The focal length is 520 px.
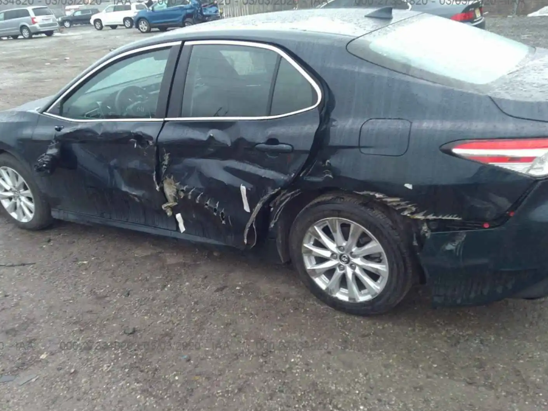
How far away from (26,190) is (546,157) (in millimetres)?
4035

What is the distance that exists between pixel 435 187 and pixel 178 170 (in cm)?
171

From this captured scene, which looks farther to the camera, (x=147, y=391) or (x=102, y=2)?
(x=102, y=2)

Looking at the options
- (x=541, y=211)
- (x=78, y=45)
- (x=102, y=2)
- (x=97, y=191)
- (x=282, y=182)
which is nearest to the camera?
(x=541, y=211)

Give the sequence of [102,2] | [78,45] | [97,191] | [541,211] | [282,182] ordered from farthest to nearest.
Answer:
1. [102,2]
2. [78,45]
3. [97,191]
4. [282,182]
5. [541,211]

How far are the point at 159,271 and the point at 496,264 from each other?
231 cm

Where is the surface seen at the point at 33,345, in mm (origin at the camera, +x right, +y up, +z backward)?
(-1478, -860, -3122)

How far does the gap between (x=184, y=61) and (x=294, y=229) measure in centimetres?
140

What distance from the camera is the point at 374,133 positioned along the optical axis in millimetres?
2781

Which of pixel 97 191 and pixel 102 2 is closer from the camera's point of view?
pixel 97 191

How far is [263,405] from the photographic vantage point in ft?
8.47

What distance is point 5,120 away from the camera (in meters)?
4.45

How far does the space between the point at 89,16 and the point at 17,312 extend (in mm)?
43013

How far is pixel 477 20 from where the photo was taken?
10421mm

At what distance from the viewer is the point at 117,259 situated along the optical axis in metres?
4.08

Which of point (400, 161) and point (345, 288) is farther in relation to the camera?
point (345, 288)

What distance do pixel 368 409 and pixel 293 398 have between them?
0.37 meters

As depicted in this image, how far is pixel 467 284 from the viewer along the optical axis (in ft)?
9.10

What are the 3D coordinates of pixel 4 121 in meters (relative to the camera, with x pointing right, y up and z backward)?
(-2.36, 0.73, -4.43)

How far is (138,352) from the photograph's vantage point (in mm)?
3002

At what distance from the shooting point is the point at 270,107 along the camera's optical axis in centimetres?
313

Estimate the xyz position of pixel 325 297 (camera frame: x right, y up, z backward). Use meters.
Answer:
(0.32, -0.57, -3.24)

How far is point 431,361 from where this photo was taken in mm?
2810
